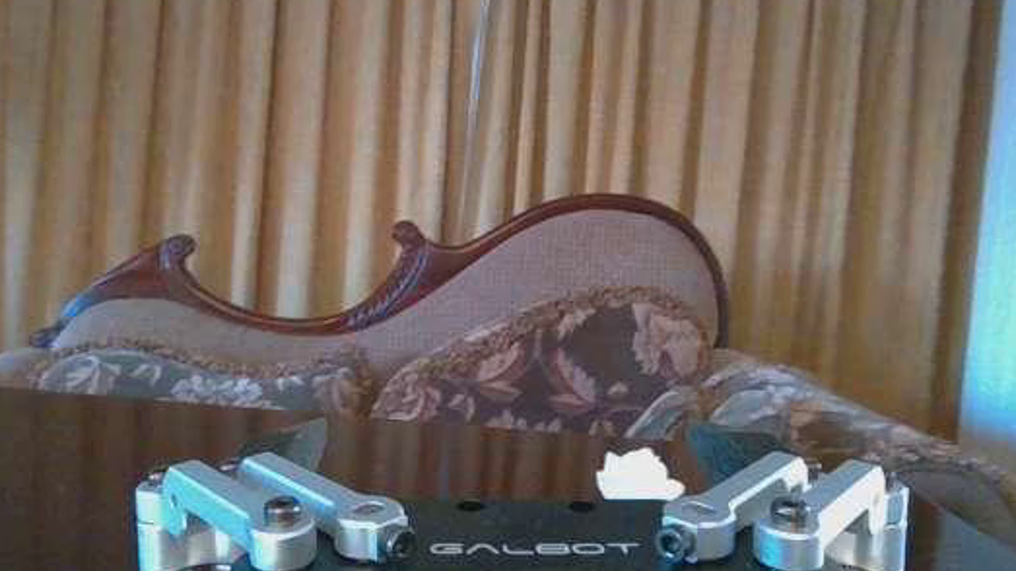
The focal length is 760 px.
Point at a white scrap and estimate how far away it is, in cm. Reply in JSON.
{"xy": [640, 469], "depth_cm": 51.0}
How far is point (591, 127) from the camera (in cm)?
242.2
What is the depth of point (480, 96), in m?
2.356
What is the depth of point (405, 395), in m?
1.600
